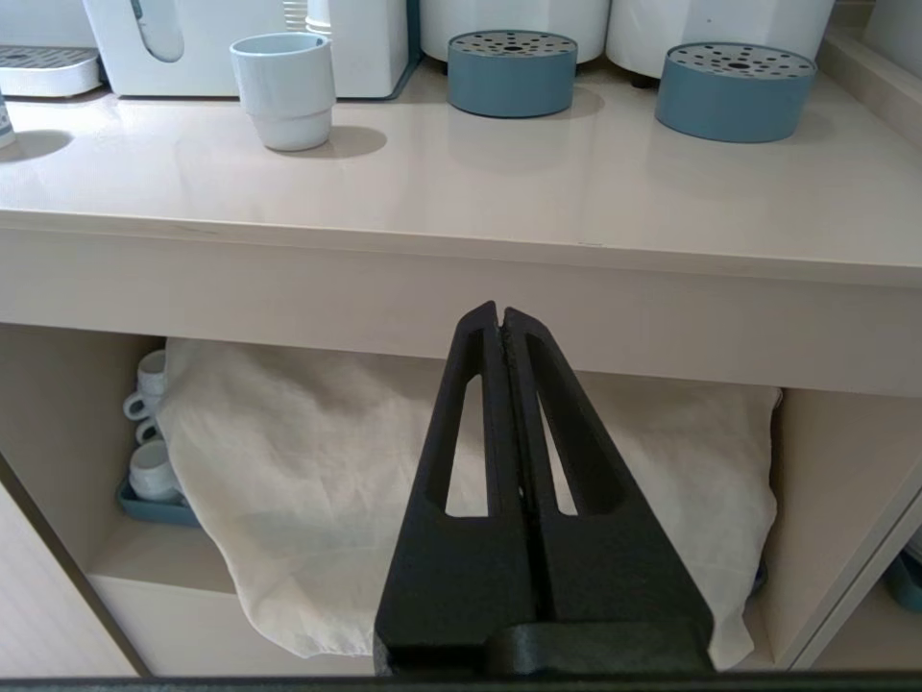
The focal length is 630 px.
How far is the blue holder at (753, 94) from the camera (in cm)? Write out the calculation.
Real size ≈ 11.4 cm
Edges: (661, 82), (805, 102)
Size in pixels = √((805 - 661)² + (102 - 82)²) = 145 px
Distance = focal length · real size / size in pixels = 630 · 11.4 / 145 = 49.5 cm
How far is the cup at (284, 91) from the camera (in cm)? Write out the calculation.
Real size ≈ 7.0 cm
Edges: (241, 95), (333, 88)
Size in pixels = √((333 - 241)² + (95 - 88)²) = 92 px
Distance = focal length · real size / size in pixels = 630 · 7.0 / 92 = 47.9 cm
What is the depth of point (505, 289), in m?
0.414
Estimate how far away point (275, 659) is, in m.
0.827
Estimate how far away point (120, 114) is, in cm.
58.0
